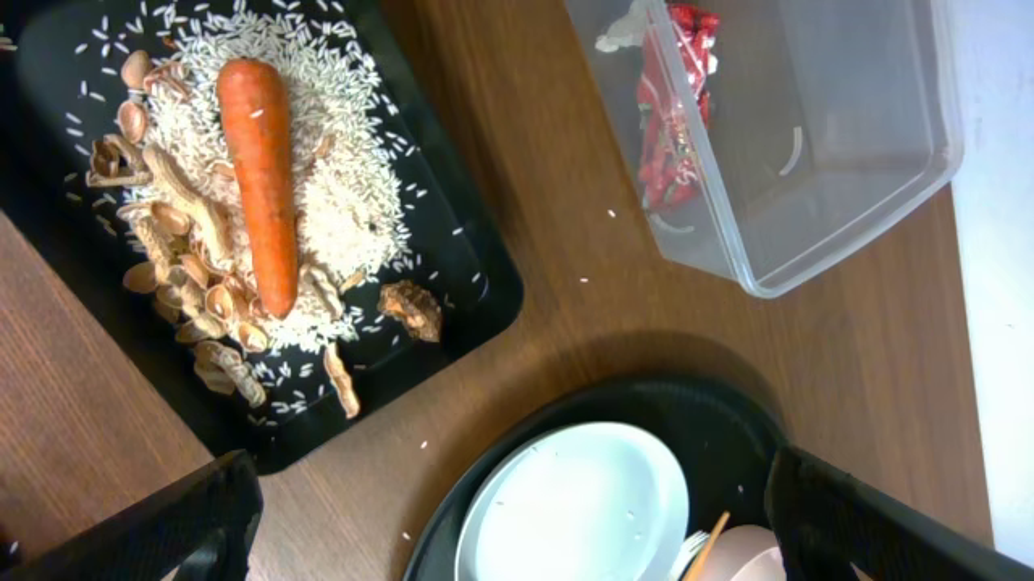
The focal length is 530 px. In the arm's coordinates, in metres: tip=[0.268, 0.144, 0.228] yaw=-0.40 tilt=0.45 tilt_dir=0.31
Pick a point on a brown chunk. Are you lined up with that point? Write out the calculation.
Brown chunk: pixel (407, 305)
Going straight down, the gripper lands at: (380, 285)
Error right in the picture: about 0.014 m
Error up in the picture: about -0.010 m
Picture right, in the arm's axes = (cos(yaw), sin(yaw)) = (cos(-0.40), sin(-0.40)) = (0.921, -0.389)
Picture up, in the arm's axes = (-sin(yaw), cos(yaw)) = (0.389, 0.921)
Move = error right * picture right + error up * picture up = 0.014 * (0.921, -0.389) + (-0.010) * (0.389, 0.921) = (0.009, -0.015) m
Goal = tip + move = (0.268, 0.144) + (0.009, -0.015) = (0.277, 0.129) m
Length of the move = sqrt(0.009^2 + (-0.015)^2) = 0.017 m
Lined up (within 0.02 m)? 0.017 < 0.02, so yes
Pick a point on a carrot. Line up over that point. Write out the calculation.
Carrot: pixel (249, 86)
Going straight down, the gripper lands at: (380, 285)
Error right in the picture: about -0.061 m
Error up in the picture: about 0.103 m
Picture right, in the arm's axes = (cos(yaw), sin(yaw)) = (cos(-0.40), sin(-0.40)) = (0.921, -0.389)
Picture up, in the arm's axes = (-sin(yaw), cos(yaw)) = (0.389, 0.921)
Move = error right * picture right + error up * picture up = -0.061 * (0.921, -0.389) + 0.103 * (0.389, 0.921) = (-0.016, 0.119) m
Goal = tip + move = (0.268, 0.144) + (-0.016, 0.119) = (0.252, 0.263) m
Length of the move = sqrt((-0.016)^2 + 0.119^2) = 0.120 m
Already lined up (within 0.02 m)? 0.120 >= 0.02, so no
